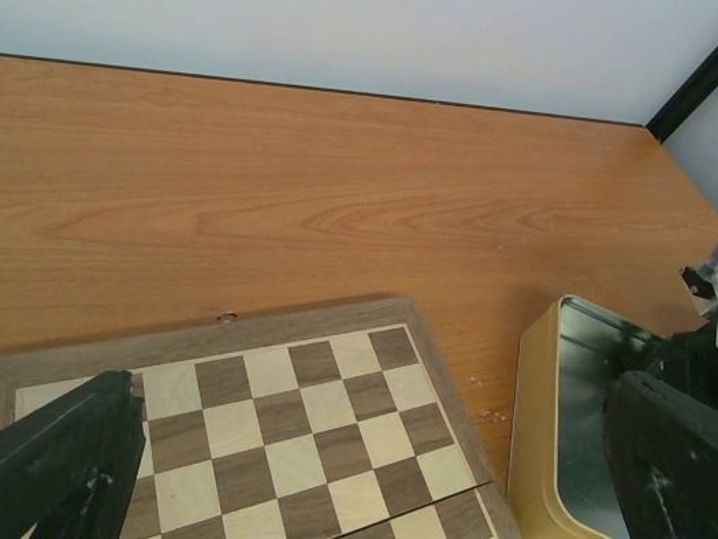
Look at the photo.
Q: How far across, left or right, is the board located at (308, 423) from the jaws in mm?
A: 39 mm left
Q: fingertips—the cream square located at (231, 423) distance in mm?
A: Around 254 mm
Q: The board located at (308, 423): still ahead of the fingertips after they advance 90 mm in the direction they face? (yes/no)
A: Yes
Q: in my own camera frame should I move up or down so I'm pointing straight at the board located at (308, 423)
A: Down
